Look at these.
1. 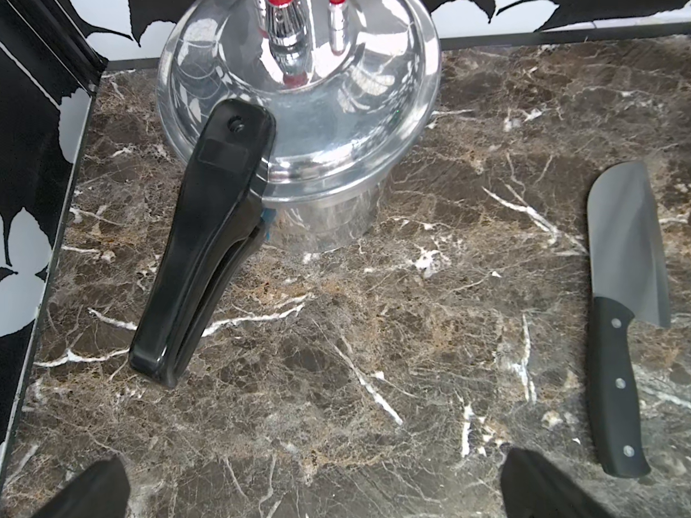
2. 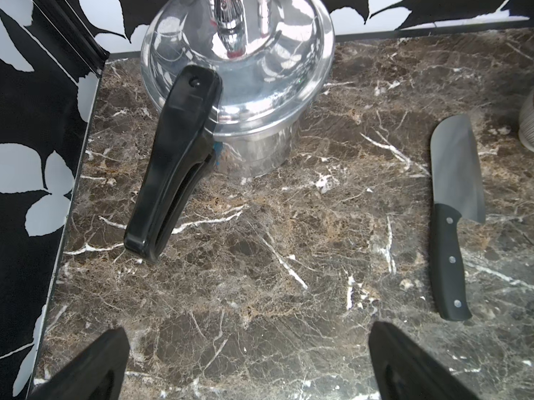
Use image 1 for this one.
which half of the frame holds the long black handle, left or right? Right.
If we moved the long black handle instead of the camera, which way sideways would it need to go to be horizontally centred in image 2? Right.
